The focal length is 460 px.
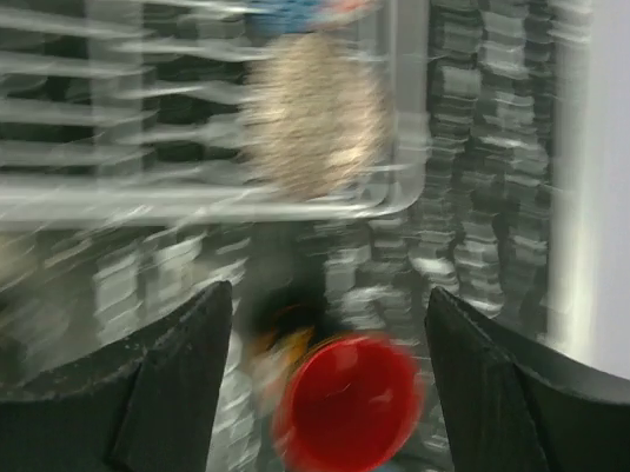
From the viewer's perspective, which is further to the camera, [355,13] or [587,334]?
[587,334]

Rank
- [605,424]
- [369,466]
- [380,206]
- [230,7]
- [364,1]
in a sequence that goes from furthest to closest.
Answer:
[380,206]
[230,7]
[369,466]
[364,1]
[605,424]

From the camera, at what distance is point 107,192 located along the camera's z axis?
1.179 feet

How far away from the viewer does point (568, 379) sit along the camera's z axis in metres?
0.072

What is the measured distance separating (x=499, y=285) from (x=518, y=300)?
1.31 inches

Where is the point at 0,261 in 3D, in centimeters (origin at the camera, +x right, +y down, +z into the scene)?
(-22.8, 1.9, 34.0)

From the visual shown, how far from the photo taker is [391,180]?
438 mm

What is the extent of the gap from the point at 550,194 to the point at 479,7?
0.214 metres

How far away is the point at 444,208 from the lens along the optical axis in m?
0.460

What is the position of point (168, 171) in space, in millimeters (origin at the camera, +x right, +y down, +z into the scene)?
(-116, -52, 372)

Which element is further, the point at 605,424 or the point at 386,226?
the point at 386,226

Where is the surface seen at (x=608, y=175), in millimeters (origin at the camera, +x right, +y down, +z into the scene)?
(353, -72, 537)

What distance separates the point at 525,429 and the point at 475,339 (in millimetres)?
27

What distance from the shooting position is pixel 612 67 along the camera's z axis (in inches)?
20.75

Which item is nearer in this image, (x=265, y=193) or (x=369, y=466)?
(x=369, y=466)

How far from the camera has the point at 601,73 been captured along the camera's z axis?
0.520 m

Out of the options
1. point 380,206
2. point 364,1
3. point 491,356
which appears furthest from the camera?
point 380,206

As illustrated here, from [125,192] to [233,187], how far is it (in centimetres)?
8.4

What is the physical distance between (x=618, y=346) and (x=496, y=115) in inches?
13.05

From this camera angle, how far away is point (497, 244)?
0.486m

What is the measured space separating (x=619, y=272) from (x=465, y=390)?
21.86 inches

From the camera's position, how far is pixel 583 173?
1.705ft

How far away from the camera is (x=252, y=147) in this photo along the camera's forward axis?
39.0cm
